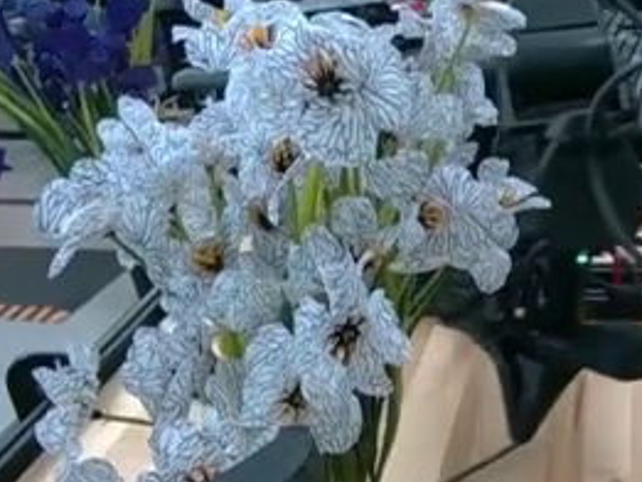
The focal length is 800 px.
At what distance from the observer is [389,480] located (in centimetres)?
53.6

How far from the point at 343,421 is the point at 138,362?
70mm

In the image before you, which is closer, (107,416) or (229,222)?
(229,222)

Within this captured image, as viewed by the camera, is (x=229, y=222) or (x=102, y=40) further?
(x=102, y=40)

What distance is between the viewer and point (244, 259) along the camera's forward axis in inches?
9.41

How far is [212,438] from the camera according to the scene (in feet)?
0.669

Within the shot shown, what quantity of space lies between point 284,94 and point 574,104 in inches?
13.36

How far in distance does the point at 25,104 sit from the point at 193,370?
14.42 inches

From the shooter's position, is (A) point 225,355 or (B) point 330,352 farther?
(A) point 225,355

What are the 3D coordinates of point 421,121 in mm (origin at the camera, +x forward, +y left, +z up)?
(232, -30, 34)

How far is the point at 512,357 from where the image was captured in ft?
1.655

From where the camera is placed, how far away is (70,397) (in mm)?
232

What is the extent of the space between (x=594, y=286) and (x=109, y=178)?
543 millimetres

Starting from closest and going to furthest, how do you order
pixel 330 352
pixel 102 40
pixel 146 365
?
pixel 330 352, pixel 146 365, pixel 102 40

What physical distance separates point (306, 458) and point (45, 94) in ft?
1.634

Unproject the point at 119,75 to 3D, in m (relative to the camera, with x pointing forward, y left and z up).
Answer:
(0.605, 0.138, 0.115)

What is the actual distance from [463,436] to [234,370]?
0.381m

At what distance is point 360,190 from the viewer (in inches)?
8.52

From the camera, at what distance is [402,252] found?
0.216 metres

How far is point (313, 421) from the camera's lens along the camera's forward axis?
0.185m

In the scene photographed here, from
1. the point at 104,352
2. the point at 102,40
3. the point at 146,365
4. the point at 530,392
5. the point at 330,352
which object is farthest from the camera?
the point at 104,352

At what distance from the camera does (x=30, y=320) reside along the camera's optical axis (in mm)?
2665

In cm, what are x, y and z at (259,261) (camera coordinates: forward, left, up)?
(23.8, 1.7, -0.7)
